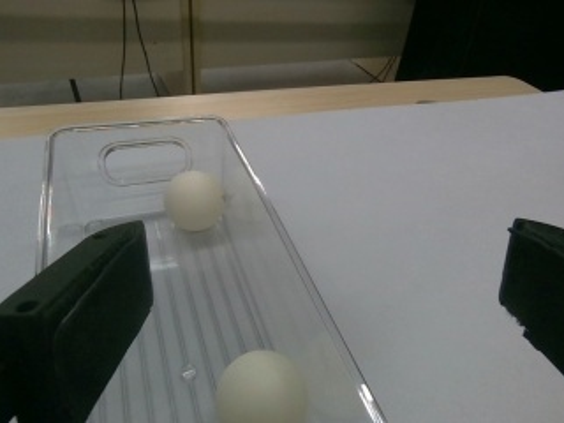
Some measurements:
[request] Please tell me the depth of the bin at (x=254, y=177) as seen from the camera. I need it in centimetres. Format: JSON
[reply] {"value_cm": 20.2}
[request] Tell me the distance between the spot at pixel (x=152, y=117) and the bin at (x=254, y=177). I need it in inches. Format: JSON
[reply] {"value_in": 9.8}
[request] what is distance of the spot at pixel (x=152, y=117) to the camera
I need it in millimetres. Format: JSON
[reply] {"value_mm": 403}
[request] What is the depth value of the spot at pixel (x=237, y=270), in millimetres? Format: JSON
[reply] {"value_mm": 244}
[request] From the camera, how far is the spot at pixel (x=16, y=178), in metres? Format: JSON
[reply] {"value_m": 0.283}
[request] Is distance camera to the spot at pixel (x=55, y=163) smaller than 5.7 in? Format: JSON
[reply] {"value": false}
